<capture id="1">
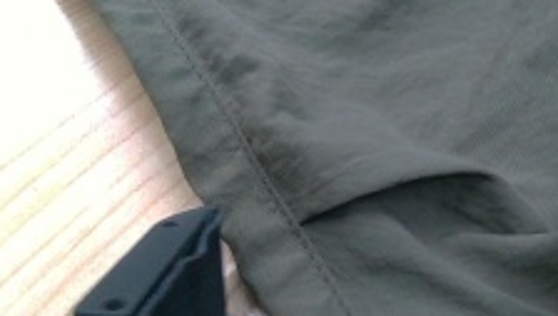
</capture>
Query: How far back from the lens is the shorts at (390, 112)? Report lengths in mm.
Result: Approx. 113mm.
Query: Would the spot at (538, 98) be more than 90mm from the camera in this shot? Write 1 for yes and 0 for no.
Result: 1
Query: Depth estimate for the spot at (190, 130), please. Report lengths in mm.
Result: Approx. 108mm.
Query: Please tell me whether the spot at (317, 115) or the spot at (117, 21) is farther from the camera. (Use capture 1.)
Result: The spot at (117, 21).
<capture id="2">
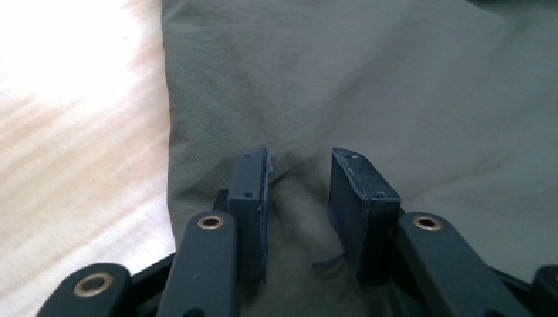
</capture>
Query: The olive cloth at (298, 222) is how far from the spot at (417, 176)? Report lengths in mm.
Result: Approx. 51mm.
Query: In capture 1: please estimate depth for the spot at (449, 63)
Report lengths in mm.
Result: Approx. 123mm.
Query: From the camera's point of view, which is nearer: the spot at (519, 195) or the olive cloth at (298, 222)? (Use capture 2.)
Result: The olive cloth at (298, 222).
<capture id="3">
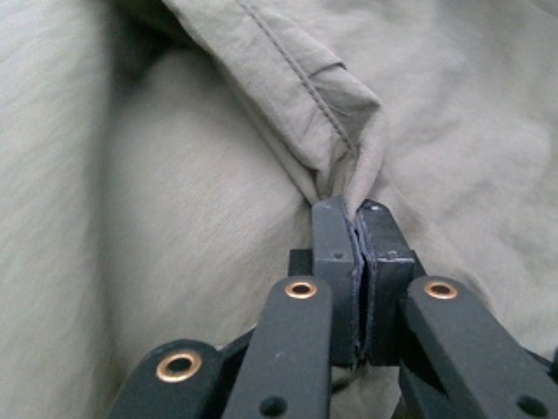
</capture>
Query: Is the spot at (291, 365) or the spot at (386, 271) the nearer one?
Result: The spot at (291, 365).
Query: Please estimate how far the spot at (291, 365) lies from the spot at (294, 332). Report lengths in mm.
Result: Approx. 8mm.
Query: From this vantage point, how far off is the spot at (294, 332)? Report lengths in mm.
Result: Approx. 62mm.
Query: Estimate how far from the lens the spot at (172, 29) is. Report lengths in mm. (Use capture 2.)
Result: Approx. 132mm.
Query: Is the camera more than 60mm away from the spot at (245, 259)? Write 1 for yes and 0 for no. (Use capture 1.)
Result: 1
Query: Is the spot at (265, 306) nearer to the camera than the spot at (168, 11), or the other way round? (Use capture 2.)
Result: The spot at (265, 306).
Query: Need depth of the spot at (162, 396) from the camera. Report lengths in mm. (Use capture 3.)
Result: Approx. 52mm.
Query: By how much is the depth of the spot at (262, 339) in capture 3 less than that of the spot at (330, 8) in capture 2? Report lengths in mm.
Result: 102mm.
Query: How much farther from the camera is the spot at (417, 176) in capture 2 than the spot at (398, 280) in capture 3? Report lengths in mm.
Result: 37mm.
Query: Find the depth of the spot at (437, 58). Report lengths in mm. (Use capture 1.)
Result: Approx. 124mm.
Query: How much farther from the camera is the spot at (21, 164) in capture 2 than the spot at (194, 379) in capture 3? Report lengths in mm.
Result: 53mm.
